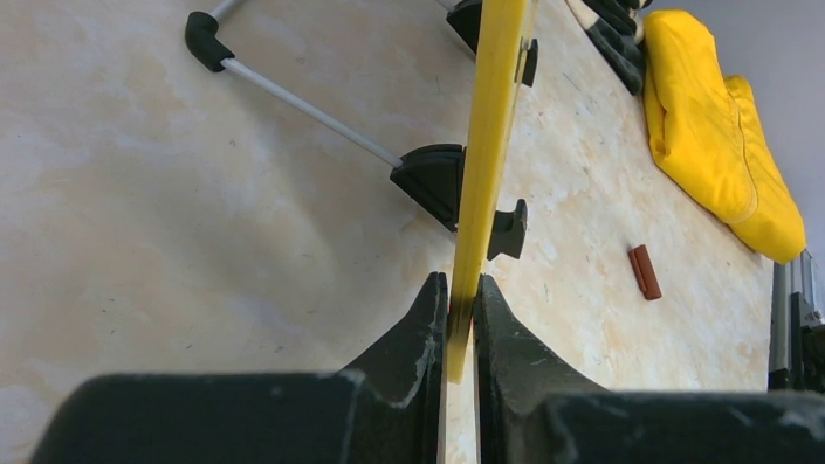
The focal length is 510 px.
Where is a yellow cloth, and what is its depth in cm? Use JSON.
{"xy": [709, 146], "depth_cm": 52.7}
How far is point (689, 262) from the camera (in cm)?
45.8
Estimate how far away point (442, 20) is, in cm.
33.8
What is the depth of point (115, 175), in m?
0.159
